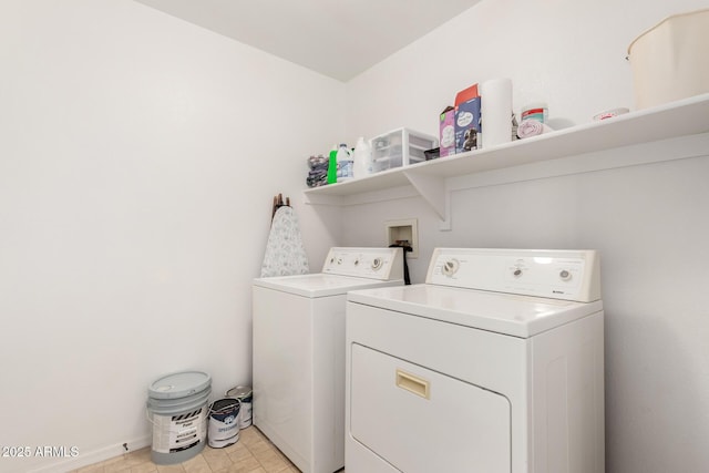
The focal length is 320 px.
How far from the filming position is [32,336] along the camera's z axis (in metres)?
1.49

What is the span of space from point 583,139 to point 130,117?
2.16m

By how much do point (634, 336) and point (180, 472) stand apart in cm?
208

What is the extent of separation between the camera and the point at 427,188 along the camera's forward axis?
1.75 m

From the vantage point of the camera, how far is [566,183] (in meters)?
1.38

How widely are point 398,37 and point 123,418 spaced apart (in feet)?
8.98

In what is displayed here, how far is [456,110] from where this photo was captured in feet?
4.80

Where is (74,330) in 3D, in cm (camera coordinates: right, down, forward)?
(-139, 47, 158)

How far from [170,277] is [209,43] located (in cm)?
148

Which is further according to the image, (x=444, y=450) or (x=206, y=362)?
(x=206, y=362)

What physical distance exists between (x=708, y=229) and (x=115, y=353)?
2.59 metres

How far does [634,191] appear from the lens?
47.4 inches

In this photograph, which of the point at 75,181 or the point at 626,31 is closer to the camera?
the point at 626,31

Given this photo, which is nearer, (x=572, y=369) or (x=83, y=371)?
(x=572, y=369)

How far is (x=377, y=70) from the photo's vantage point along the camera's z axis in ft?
7.80

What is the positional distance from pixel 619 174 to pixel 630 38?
51 cm

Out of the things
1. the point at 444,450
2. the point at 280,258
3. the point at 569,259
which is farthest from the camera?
the point at 280,258

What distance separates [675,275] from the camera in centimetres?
111

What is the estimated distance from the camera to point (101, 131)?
5.47 ft

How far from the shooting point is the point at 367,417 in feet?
4.01

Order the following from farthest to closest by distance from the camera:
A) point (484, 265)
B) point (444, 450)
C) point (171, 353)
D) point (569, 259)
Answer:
point (171, 353) > point (484, 265) > point (569, 259) > point (444, 450)

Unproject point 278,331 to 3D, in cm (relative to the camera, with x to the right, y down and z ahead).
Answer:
(-40, 51, 170)

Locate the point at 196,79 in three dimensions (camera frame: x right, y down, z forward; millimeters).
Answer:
(-979, -976, 1976)
